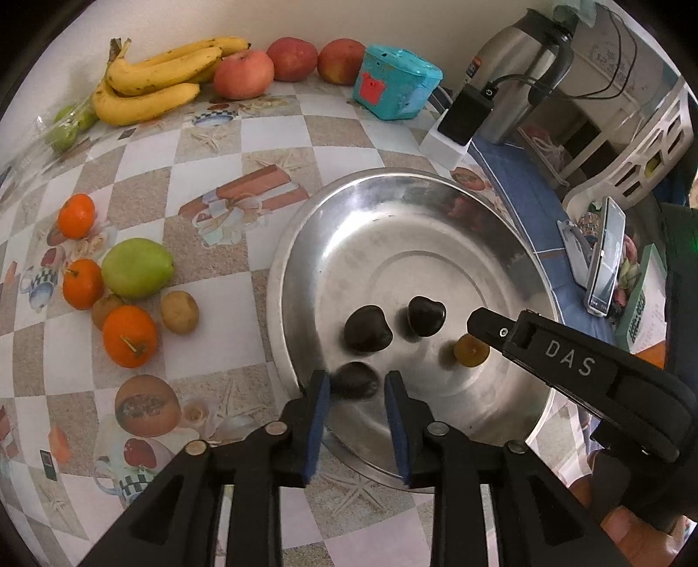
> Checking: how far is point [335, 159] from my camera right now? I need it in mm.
222 mm
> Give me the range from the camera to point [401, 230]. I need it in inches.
8.3 in
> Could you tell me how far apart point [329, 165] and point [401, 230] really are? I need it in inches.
3.5 in
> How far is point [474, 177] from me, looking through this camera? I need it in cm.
27.9 cm
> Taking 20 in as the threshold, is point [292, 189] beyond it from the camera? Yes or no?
No
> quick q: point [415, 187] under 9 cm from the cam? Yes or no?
No
